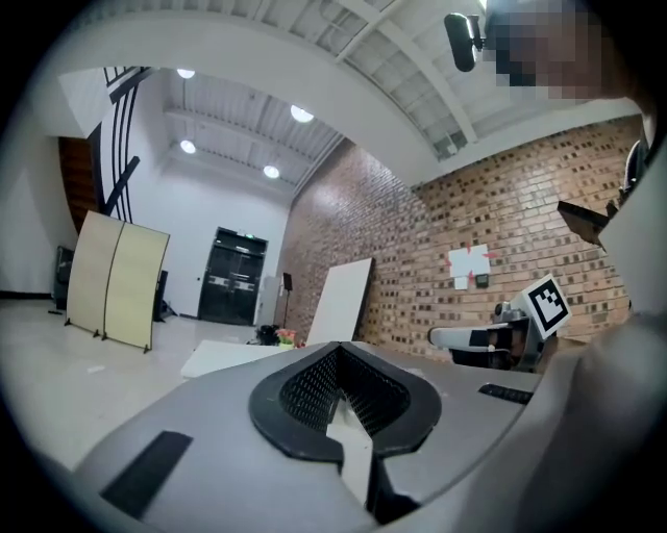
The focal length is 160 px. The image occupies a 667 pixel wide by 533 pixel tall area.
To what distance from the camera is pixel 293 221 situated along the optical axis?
548.6 cm

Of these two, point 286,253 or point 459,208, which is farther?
point 286,253

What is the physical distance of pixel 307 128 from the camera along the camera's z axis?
3.824m

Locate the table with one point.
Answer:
(225, 358)

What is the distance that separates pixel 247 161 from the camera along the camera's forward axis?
5072 mm

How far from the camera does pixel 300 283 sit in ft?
11.461

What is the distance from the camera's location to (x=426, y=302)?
119.4 centimetres

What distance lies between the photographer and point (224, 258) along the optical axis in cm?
487.6

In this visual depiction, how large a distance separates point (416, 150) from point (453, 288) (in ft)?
3.935

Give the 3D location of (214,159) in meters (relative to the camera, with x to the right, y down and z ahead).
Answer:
(-4.773, -4.115, 4.493)

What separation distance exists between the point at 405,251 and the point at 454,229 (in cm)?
50.0

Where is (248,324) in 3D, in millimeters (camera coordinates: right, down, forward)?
(-3185, 2122, 5033)

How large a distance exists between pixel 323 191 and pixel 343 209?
143.7 cm

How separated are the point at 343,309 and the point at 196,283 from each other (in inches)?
208.62

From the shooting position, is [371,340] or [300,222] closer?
[371,340]

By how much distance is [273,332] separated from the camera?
370.9 cm

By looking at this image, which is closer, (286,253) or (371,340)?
(371,340)

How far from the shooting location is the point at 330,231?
9.408 ft
